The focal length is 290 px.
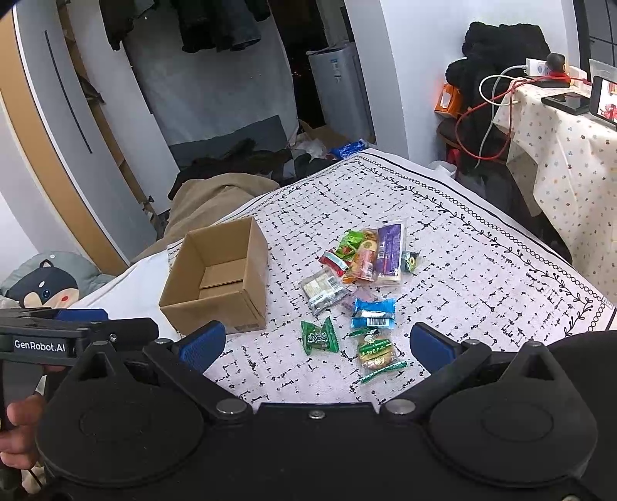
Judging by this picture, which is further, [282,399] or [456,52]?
[456,52]

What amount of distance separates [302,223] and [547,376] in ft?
2.05

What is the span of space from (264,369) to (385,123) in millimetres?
1133

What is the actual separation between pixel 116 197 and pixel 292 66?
162.2 centimetres

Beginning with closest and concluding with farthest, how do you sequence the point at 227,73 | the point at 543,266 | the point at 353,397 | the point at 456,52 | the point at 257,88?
the point at 353,397 → the point at 543,266 → the point at 456,52 → the point at 227,73 → the point at 257,88

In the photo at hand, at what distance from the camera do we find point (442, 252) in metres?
0.49

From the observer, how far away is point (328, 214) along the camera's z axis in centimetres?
66.4

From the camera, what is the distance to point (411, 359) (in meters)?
0.36

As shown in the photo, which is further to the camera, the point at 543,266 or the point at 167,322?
the point at 167,322

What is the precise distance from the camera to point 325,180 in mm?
769

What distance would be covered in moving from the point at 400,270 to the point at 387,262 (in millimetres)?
25

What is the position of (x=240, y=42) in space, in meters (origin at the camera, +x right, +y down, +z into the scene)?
(-0.387, -1.059, 1.123)

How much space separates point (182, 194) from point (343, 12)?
1650 mm

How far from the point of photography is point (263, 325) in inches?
18.02

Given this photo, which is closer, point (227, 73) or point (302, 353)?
point (302, 353)

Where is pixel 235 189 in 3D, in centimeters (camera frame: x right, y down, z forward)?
(-31.7, -25.1, 107.0)

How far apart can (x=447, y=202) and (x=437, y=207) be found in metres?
0.03

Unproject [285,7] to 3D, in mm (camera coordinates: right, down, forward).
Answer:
(-241, -1915, 1614)

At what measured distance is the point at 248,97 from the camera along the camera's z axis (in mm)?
1899

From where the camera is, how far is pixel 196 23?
35.99 inches

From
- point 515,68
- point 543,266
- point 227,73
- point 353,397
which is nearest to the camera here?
point 353,397

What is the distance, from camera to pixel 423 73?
3.098ft

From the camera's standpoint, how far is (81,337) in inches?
4.75
